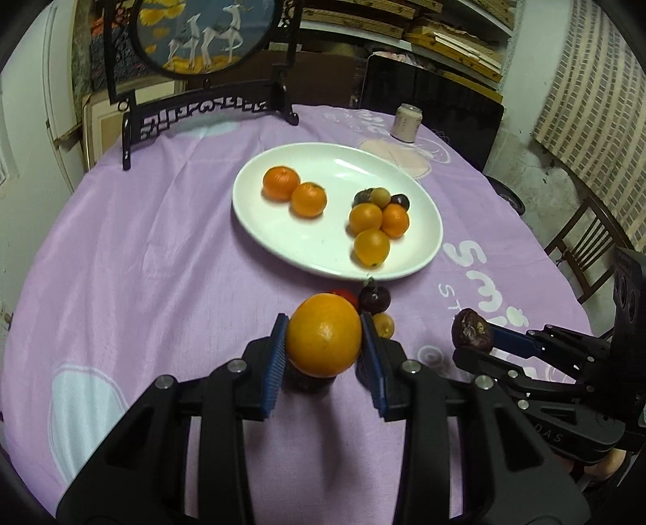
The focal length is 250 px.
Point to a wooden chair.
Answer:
(585,242)

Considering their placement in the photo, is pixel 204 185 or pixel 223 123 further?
pixel 223 123

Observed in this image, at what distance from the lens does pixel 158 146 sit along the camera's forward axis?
1.225ft

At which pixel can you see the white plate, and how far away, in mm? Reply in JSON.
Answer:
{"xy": [282, 238], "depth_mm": 254}

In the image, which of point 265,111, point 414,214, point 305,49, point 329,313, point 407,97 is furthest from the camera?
point 407,97

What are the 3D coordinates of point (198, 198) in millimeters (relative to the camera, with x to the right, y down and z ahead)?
(-161, -76, 288)

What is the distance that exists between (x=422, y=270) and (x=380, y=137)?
39.2 cm

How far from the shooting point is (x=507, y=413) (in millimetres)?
47

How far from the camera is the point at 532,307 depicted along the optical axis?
0.823ft

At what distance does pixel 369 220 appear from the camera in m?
0.26

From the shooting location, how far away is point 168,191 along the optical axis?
0.28 meters

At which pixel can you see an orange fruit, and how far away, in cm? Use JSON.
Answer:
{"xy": [324, 334], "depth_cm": 10.2}

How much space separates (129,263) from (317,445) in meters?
0.25

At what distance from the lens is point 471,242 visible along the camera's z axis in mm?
318

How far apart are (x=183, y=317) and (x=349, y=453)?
0.558ft

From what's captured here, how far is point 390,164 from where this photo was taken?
357 mm

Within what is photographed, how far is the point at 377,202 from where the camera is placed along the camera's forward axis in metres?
0.27

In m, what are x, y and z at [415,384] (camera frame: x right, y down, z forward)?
(0.029, 0.040, 0.066)

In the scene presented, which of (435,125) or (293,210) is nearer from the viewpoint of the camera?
(293,210)

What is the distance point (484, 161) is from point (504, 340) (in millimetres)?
1660
